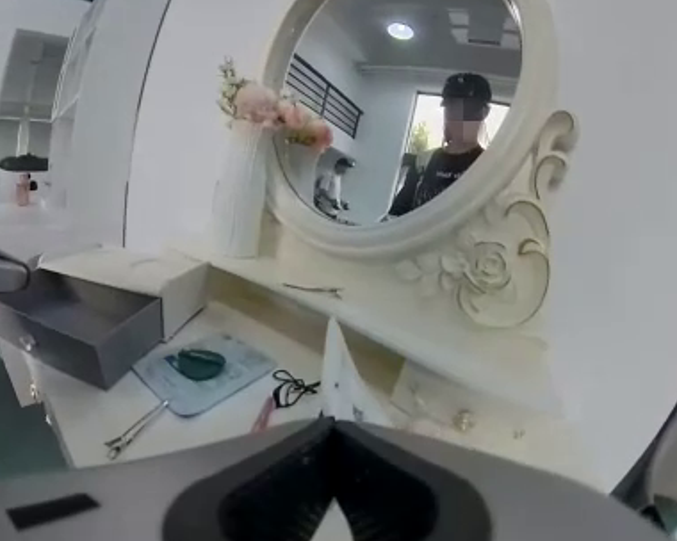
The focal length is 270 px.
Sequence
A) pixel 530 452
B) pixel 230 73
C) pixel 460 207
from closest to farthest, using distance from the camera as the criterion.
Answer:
pixel 530 452, pixel 460 207, pixel 230 73

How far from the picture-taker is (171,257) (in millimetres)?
440

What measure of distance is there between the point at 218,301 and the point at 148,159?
0.718 metres

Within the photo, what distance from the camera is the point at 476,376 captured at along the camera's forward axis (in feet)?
0.794

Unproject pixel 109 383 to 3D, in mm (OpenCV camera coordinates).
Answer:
(-234, 110, 211)

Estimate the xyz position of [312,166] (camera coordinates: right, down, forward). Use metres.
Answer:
(-0.050, -0.201, 0.503)

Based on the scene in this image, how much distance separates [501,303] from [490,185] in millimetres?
156

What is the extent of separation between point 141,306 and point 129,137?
99.9 cm

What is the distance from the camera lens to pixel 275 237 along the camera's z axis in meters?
0.509

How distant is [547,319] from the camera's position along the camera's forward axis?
0.298 m

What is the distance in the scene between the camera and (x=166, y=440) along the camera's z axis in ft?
0.607

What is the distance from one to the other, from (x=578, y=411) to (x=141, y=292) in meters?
0.621

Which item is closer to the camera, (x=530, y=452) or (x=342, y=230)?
(x=530, y=452)

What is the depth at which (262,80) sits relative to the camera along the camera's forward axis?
0.479m

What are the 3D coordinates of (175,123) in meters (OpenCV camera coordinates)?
(-0.492, -0.453, 0.700)

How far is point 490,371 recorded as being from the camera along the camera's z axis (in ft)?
0.837

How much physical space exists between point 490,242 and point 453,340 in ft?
0.471

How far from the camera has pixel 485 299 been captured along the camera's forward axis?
0.335 meters

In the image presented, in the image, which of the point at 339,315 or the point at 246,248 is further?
the point at 246,248

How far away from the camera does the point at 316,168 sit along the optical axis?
49.9cm

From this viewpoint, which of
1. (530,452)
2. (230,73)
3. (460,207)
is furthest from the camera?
(230,73)

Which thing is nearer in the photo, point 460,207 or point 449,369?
point 449,369

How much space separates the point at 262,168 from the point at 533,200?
1.376 ft
